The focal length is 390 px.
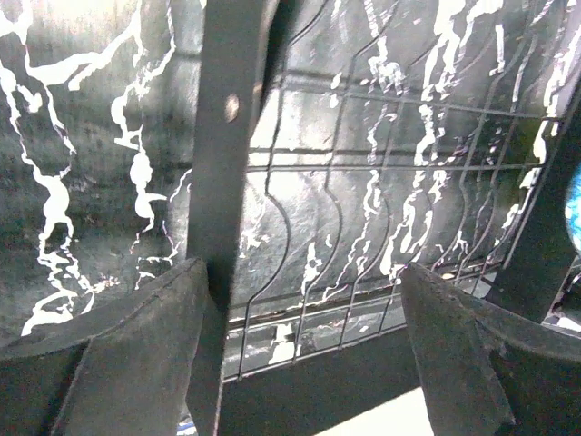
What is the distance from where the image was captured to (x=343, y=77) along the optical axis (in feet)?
0.657

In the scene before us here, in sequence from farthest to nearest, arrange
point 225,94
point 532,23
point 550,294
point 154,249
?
point 550,294, point 532,23, point 154,249, point 225,94

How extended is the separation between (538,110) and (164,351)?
1.037 ft

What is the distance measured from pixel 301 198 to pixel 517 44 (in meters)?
0.183

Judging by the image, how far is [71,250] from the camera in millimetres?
170

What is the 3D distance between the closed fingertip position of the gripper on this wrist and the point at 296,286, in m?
0.096

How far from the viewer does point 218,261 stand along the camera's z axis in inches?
5.61

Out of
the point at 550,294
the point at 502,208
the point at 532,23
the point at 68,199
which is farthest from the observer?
the point at 502,208

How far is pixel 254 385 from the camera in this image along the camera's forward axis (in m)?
0.256

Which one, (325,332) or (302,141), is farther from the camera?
(325,332)

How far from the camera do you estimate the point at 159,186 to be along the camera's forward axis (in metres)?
0.178

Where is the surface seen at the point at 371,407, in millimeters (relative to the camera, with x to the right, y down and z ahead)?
(72, 167, 341)

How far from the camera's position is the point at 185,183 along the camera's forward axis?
0.601ft

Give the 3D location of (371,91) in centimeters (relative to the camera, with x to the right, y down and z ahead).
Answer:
(4.4, -6.9, 21.2)

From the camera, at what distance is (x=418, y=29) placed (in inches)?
8.29

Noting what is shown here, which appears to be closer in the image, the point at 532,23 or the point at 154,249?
the point at 154,249

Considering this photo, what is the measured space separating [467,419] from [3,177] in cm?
17.0

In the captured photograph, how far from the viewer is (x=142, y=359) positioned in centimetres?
9.3

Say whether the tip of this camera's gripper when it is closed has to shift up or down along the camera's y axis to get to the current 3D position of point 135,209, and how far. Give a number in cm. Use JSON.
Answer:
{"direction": "up", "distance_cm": 2.3}

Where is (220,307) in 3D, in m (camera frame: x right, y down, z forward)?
(-0.025, 0.032, 0.143)

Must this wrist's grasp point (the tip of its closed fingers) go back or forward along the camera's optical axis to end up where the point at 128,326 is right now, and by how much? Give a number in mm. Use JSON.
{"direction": "back", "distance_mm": 62}

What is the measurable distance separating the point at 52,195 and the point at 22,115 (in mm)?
31

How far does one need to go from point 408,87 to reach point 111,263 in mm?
183

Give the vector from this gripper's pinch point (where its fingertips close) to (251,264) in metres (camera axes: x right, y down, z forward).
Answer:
(-0.026, 0.007, 0.070)

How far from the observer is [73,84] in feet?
0.485

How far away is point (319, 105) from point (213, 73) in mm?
78
